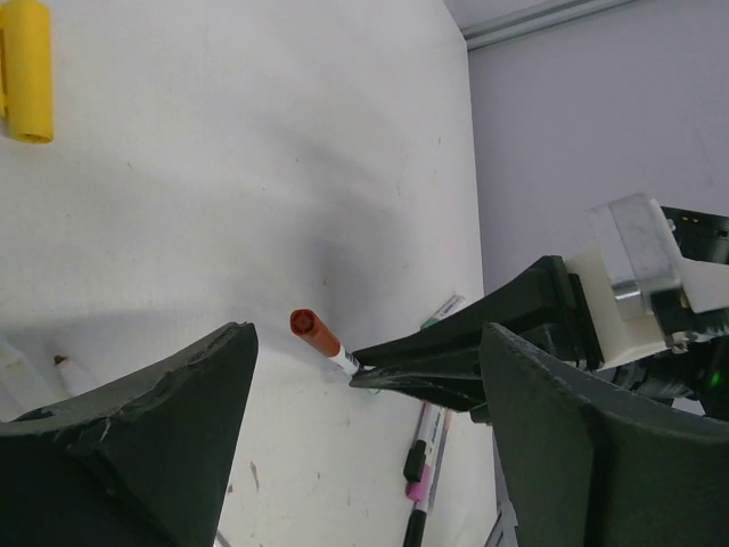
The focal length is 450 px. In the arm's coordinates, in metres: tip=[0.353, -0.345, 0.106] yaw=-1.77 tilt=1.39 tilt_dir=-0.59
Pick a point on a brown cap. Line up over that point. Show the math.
Brown cap: at (308, 325)
Going straight down, the gripper lands at: (186, 342)
Gap right in the picture ≈ 0.027 m
Gap up in the picture ≈ 0.009 m
Picture right, in the arm's axes = (cos(yaw), sin(yaw)) = (cos(-1.77), sin(-1.77)) = (-0.198, -0.980)
Picture up, in the arm's axes = (-sin(yaw), cos(yaw)) = (0.980, -0.198)
Move = gap right × picture right + gap up × picture up = 0.027 × (-0.198, -0.980) + 0.009 × (0.980, -0.198) = (0.003, -0.028) m
Goal = tip + move = (0.353, -0.345) + (0.003, -0.028) = (0.356, -0.373) m
Distance to move = √(0.003² + (-0.028)²) = 0.028 m
Lined up before the move (within 0.02 m)? 0.028 ≥ 0.02, so no
